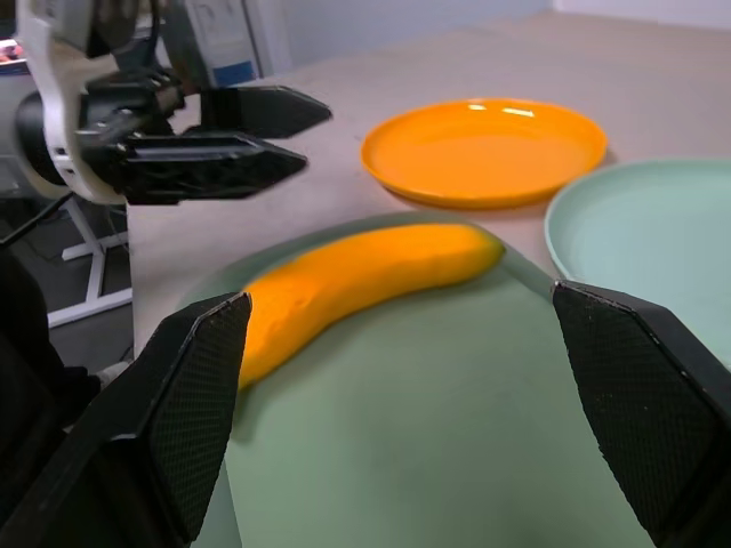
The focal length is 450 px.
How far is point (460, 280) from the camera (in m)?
0.255
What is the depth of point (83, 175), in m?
0.208
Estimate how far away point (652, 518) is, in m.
0.068
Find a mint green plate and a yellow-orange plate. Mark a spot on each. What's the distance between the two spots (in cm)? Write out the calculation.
Mint green plate: pixel (425, 425), depth ~ 19.5 cm
Yellow-orange plate: pixel (521, 153), depth ~ 37.9 cm
Difference across the image ~ 19.9 cm
Depth difference = 37.9 - 19.5 = 18.4 cm
Distance = sqrt(difference across the image**2 + depth difference**2) = sqrt(19.9**2 + 18.4**2) = 27.1 cm
